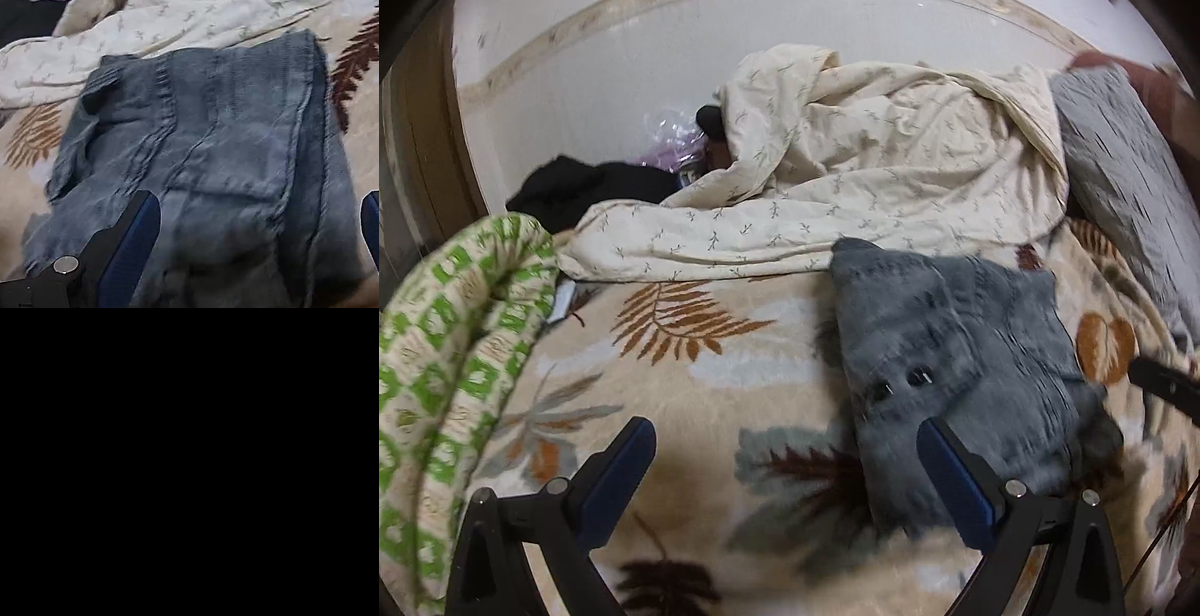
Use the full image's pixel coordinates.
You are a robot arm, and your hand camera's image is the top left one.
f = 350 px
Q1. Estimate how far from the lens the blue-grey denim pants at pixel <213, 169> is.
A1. 192 mm

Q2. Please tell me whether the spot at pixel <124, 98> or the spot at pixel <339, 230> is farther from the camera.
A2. The spot at pixel <124, 98>

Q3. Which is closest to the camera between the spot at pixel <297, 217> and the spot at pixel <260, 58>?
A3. The spot at pixel <297, 217>

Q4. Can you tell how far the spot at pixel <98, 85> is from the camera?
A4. 271 mm

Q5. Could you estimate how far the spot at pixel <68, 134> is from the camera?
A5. 259 mm

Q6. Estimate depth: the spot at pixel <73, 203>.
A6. 208 mm

